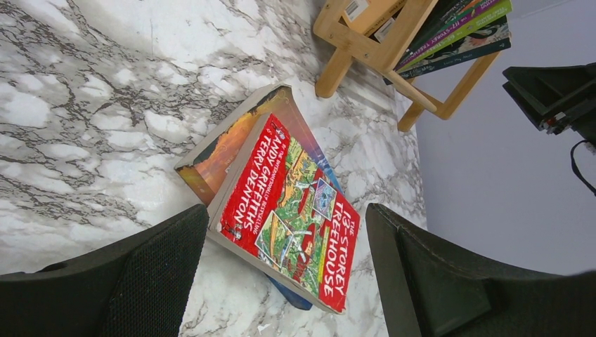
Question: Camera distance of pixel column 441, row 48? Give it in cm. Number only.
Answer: 49.2

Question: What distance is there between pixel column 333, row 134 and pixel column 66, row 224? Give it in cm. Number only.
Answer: 35.8

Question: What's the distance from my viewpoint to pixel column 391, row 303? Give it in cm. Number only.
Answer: 11.3

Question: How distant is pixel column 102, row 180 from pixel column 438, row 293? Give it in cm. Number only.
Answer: 22.1

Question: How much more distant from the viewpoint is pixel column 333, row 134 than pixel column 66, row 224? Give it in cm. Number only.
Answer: 28.3

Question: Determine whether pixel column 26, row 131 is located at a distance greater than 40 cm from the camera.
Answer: No

